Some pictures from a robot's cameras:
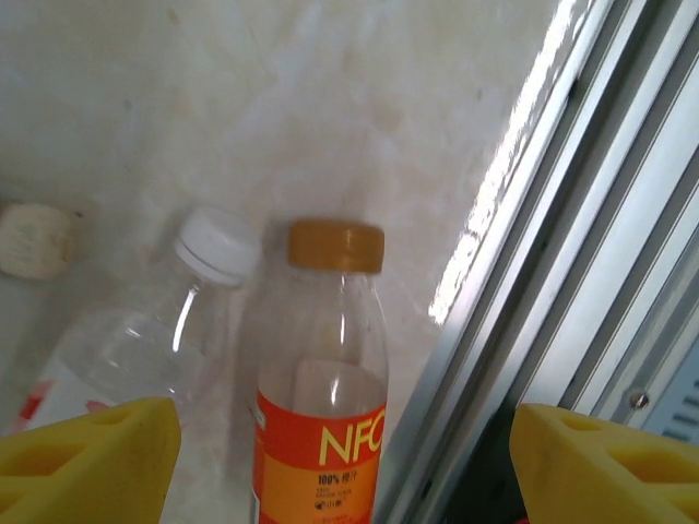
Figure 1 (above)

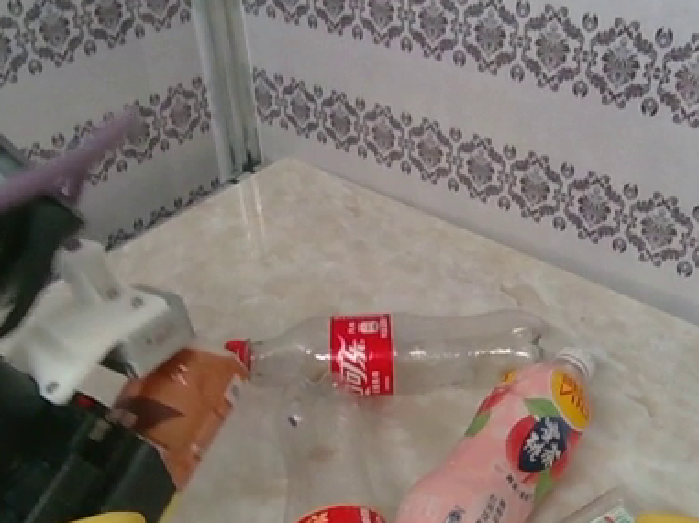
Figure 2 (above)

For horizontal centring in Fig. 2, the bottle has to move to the left.
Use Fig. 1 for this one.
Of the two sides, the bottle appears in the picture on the left.
